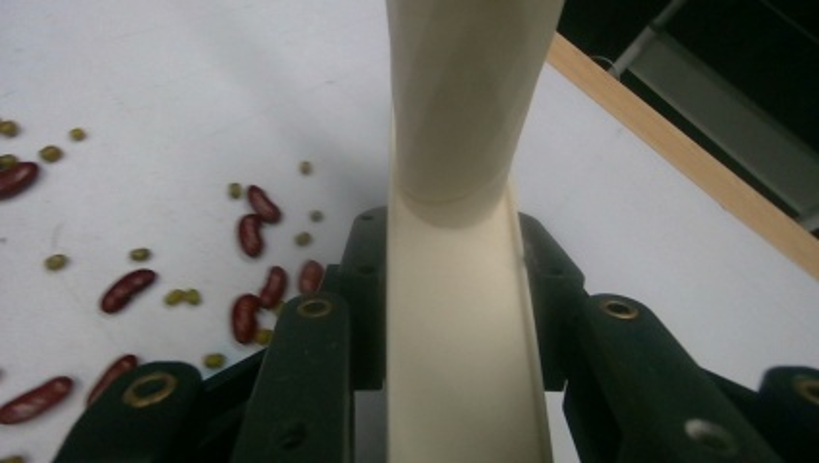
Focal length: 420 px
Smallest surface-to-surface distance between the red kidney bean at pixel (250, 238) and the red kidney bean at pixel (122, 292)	3 cm
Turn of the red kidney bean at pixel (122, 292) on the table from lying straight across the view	61°
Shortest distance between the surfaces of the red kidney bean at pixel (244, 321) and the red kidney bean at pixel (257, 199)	3 cm
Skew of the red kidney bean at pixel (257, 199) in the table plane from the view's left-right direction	42°
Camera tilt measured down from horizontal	52°
